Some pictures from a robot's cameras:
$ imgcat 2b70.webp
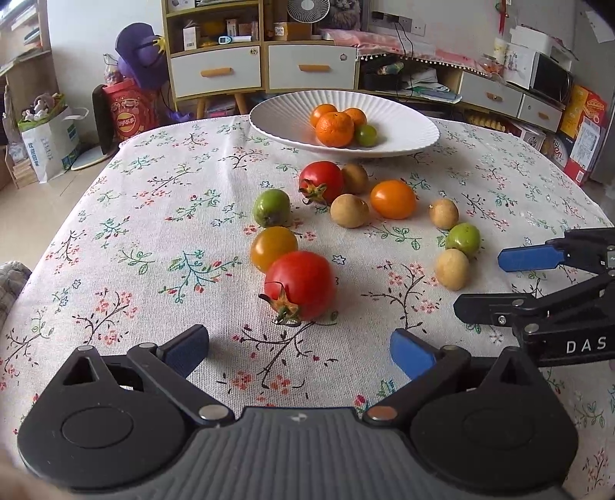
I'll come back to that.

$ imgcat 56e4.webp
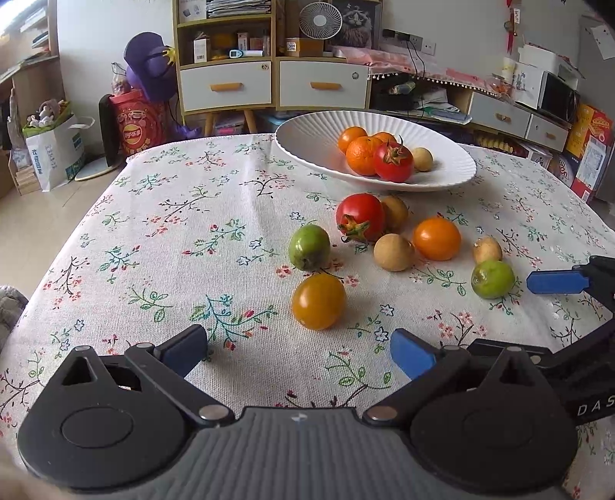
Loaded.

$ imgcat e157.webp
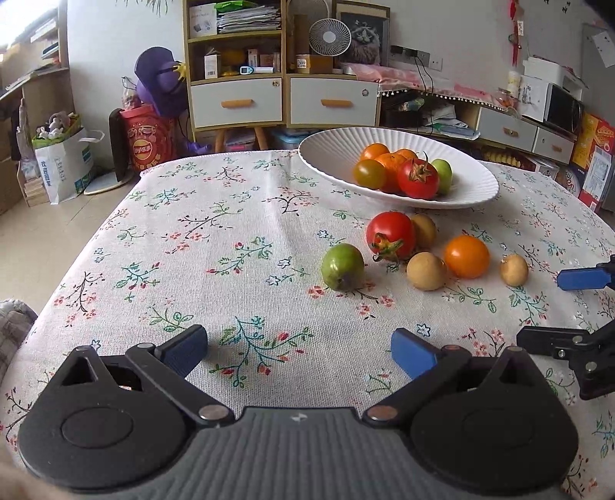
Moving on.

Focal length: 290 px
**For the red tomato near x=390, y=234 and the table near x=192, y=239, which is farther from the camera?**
the table

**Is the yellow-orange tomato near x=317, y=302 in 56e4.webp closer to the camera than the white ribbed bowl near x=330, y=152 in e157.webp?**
yep

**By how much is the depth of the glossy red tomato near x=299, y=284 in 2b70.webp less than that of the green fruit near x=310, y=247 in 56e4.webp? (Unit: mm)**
35 mm

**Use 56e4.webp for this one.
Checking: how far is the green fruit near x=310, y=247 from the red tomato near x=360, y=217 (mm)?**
46 mm

